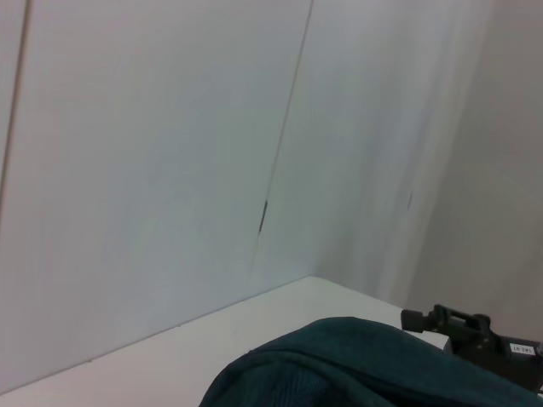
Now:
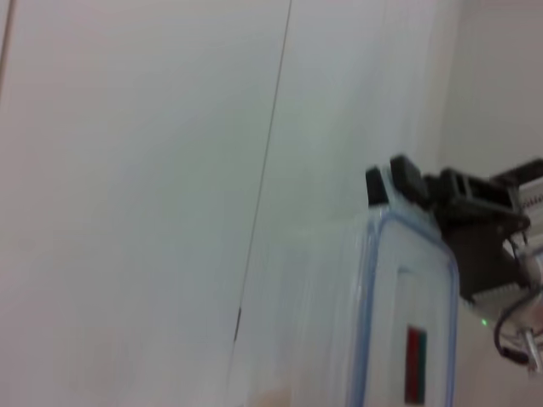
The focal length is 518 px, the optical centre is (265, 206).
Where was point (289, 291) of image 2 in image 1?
[315, 189]
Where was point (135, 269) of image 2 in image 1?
[168, 148]
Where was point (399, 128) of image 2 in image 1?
[442, 30]
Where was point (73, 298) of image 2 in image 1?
[110, 169]
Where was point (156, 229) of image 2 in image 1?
[189, 110]
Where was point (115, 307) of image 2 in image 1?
[149, 183]
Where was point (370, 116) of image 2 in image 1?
[413, 12]
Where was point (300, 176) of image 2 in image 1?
[335, 71]
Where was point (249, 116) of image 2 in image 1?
out of view
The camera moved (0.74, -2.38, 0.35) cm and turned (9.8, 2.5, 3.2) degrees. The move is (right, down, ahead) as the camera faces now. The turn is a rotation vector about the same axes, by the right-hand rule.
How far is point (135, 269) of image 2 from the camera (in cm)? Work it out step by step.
Match in image 1: (168, 148)
Lens distortion: small
With the camera's turn undone = (168, 148) rotated by (-9.8, -2.5, -3.2) degrees = (144, 243)
Shift in y = 243 - 269 = -26 px
Pixels from centre = 243 - 206 = 37 px
Depth = (focal length * move down - pixels from centre * move ahead) / shift = (518 * (-2.38) - 37 * 0.35) / (-26) = (-1232.84 - 12.95) / (-26) = -1245.79 / (-26) = 47.9 cm
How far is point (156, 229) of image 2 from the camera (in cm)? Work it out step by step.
Match in image 1: (189, 110)
Lens distortion: small
With the camera's turn undone = (189, 110) rotated by (-9.8, -2.5, -3.2) degrees = (164, 204)
Shift in y = 204 - 229 = -25 px
Pixels from centre = 204 - 206 = -2 px
Depth = (focal length * move down - pixels from centre * move ahead) / shift = (518 * (-2.38) - (-2) * 0.35) / (-25) = (-1232.84 - (-0.7)) / (-25) = -1232.14 / (-25) = 49.3 cm
